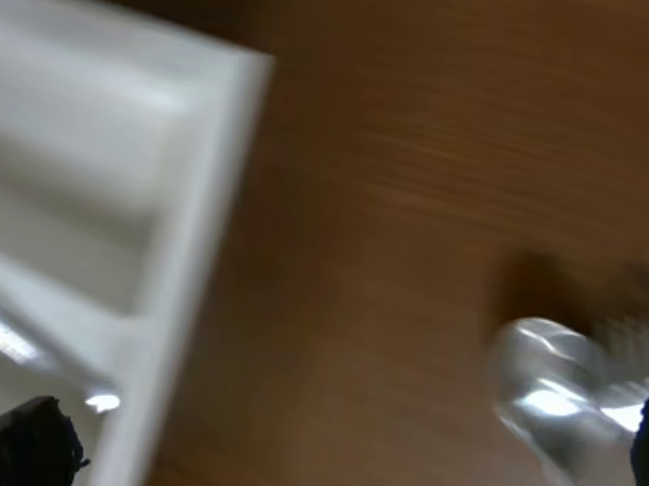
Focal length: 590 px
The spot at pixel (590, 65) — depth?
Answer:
About 22 cm
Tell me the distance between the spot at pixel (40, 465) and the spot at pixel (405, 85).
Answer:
About 20 cm
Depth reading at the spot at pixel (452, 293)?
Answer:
About 25 cm
